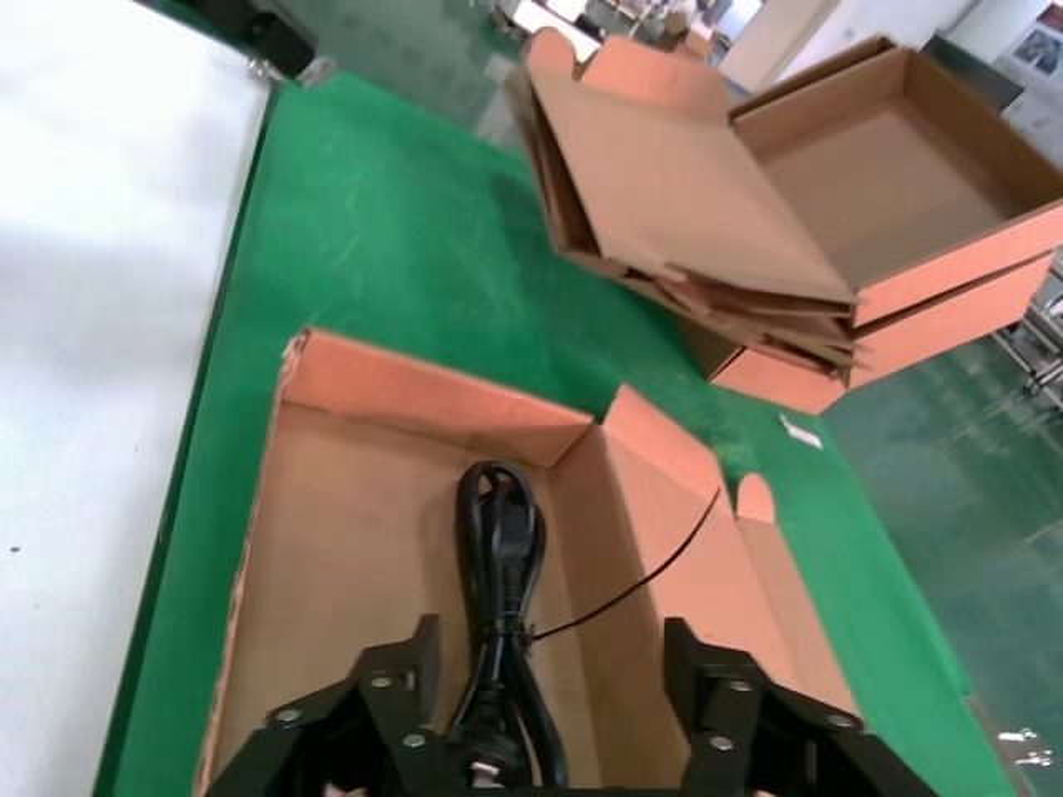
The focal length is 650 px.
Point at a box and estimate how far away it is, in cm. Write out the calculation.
Position in the image: (876, 183)
Edge pixels: (781, 377), (786, 81)
Apparent size = √((786 − 781)² + (377 − 81)²) = 296 px
Physical size ≈ 31.5 cm
Distance = focal length × physical size ÷ apparent size = 650 × 31.5 ÷ 296 = 69.2 cm
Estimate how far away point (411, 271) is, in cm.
50.3
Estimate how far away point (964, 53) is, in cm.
627.2
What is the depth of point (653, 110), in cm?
60.3
